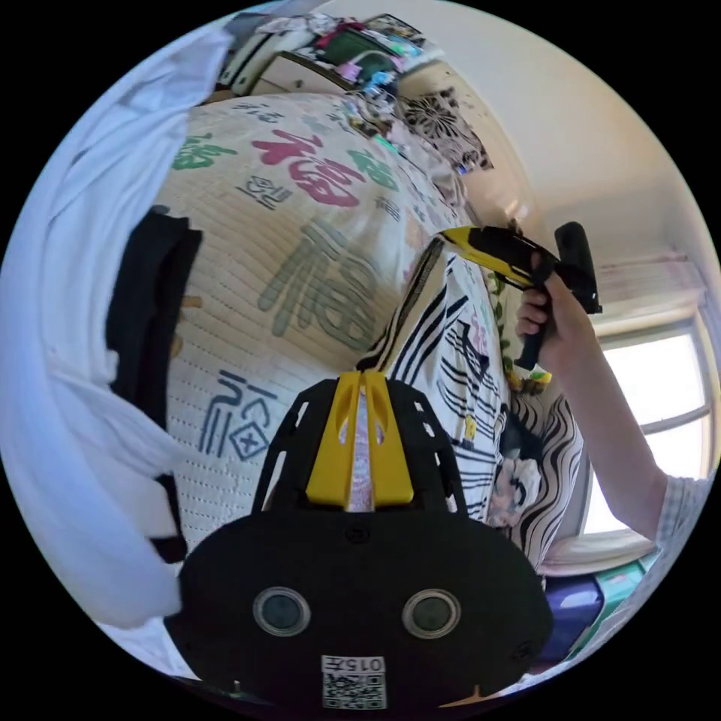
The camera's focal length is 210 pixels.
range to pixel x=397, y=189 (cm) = 46.7
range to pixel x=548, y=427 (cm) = 88.0
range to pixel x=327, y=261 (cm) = 26.1
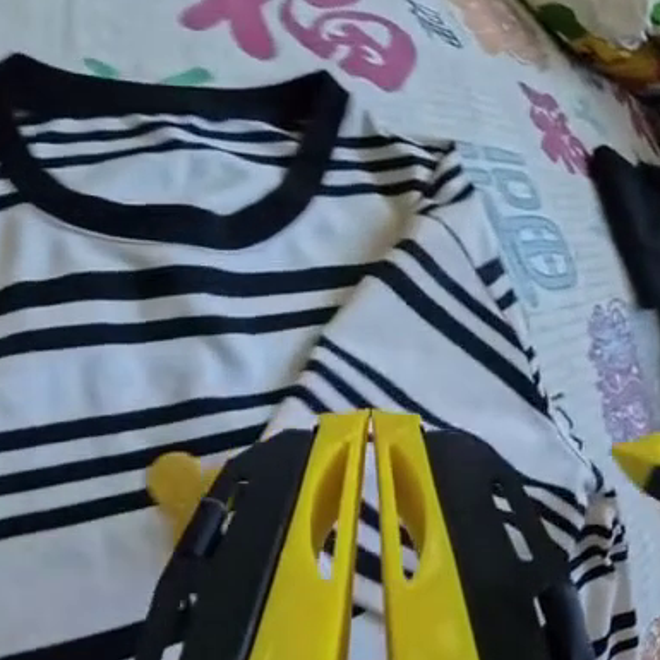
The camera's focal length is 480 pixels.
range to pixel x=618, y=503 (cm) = 32.5
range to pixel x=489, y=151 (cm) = 40.3
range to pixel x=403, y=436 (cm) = 10.9
